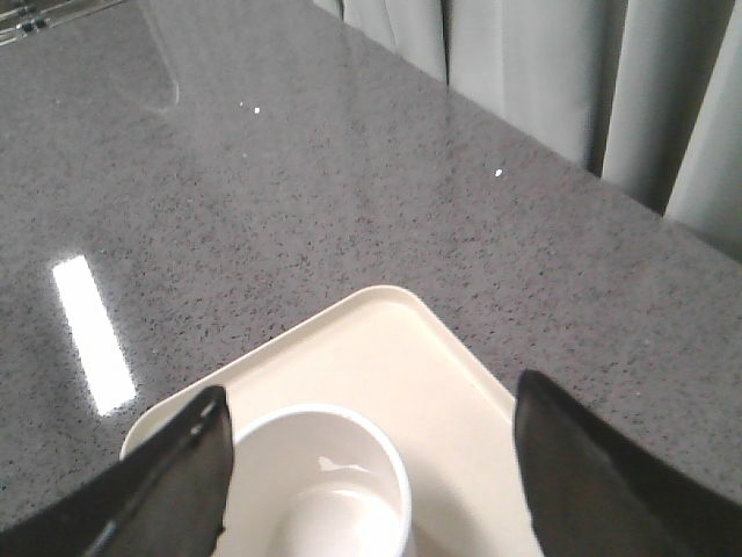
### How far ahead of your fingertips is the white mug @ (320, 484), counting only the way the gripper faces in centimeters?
about 16.1 cm

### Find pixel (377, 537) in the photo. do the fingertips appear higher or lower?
higher

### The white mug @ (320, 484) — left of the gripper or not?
yes

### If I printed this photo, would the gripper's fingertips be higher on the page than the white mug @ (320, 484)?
yes

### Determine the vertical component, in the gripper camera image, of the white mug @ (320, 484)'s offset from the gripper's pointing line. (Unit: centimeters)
down by 15.8 cm

